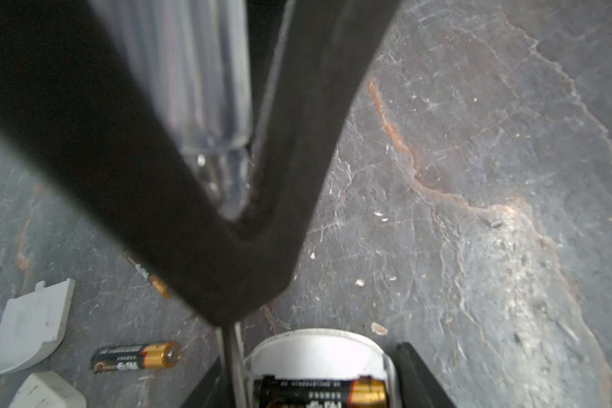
How far apart are the fingertips and the white remote control @ (317, 351)?

0.6 centimeters.

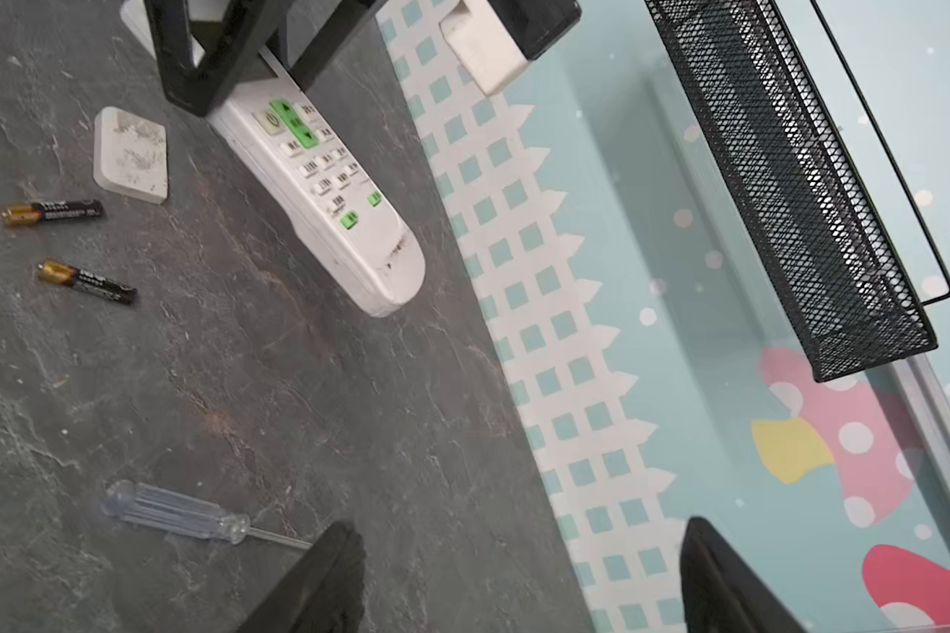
How far apart are the fingertips and the small white battery cover @ (132, 156)?

35.3 centimeters.

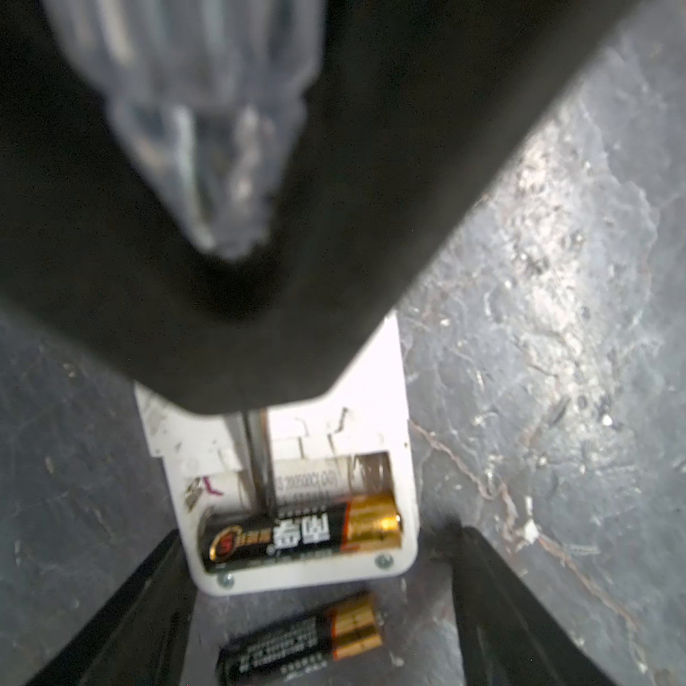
How far apart are the fingertips and the loose battery @ (298, 642)?

2.2 centimeters.

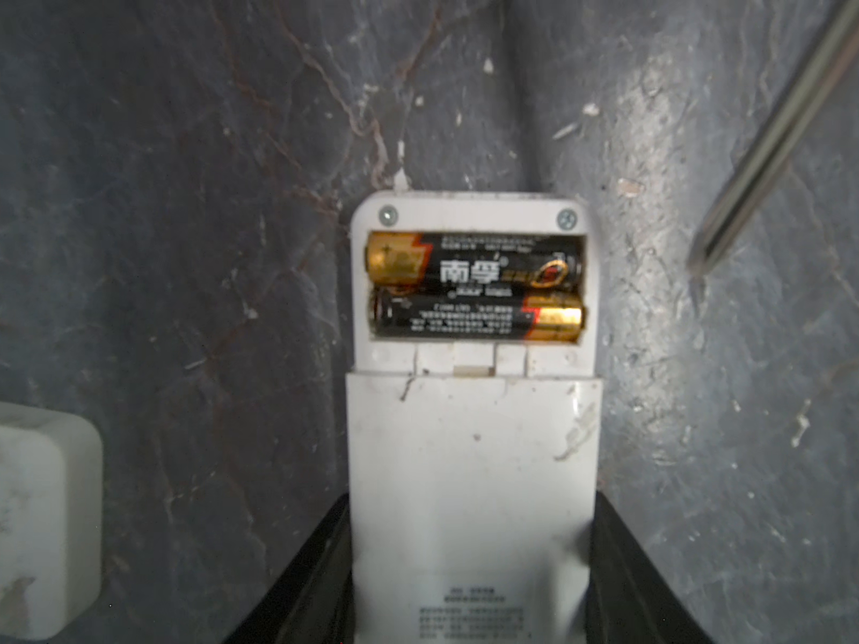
How far apart are the fingertips and the remote @ (471, 474)?

2.7 centimeters.

